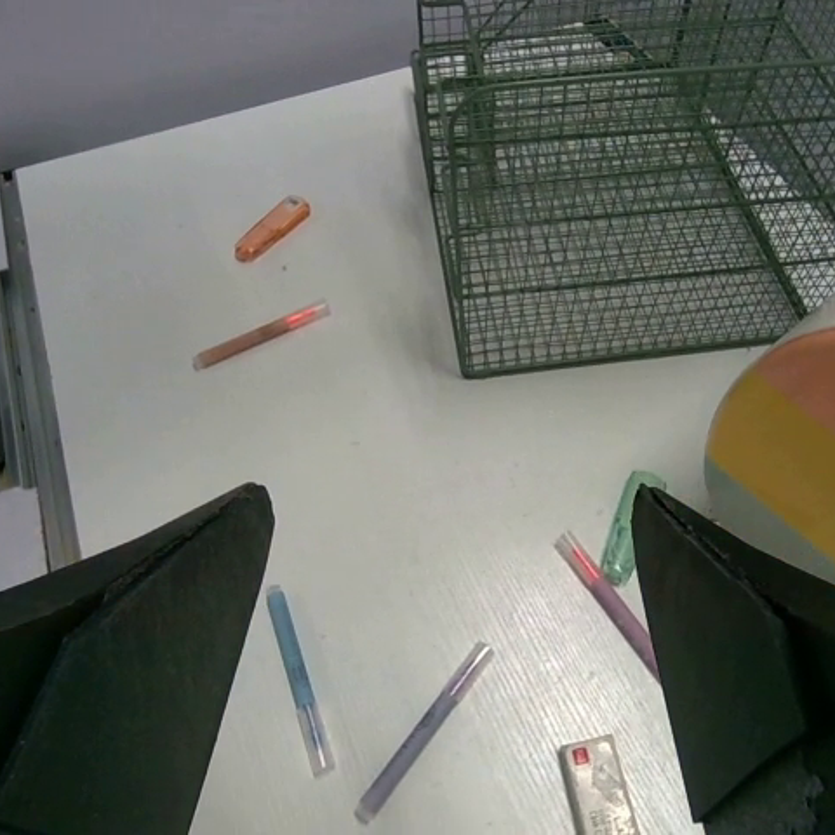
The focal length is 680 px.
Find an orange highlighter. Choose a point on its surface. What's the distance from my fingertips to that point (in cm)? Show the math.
Where the fingertips would meet: pixel (450, 503), depth ≈ 14.9 cm
Orange highlighter: pixel (291, 213), depth ≈ 63.8 cm
Forward = object depth − fingertip depth = 63.8 − 14.9 = 48.9 cm
Right of the fingertips ≈ -17.0 cm
Down from the fingertips ≈ -21.8 cm
Distance = √(forward² + right² + down²) = √(48.9² + (-17.0)² + (-21.8)²) = 56.2 cm
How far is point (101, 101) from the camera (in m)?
0.711
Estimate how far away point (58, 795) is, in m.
0.077
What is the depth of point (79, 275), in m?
0.608
